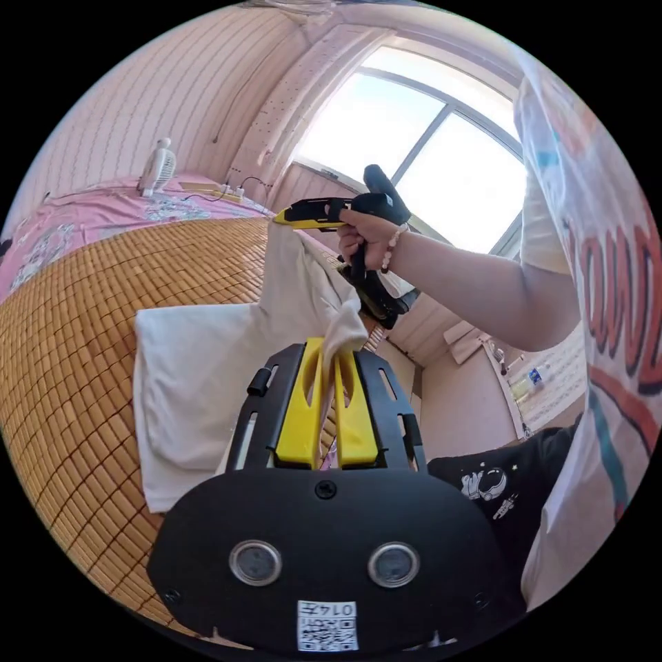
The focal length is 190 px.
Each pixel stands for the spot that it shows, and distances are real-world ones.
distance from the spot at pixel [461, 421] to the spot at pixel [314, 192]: 192.1 centimeters.
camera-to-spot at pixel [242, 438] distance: 6.3 centimeters.
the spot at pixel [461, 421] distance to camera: 90.4 centimeters.
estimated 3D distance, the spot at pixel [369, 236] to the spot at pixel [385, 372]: 22.2 centimeters.
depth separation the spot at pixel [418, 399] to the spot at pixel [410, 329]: 22.5 centimeters.
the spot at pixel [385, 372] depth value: 9.4 centimeters.
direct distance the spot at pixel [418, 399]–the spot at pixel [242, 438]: 155.8 centimeters.
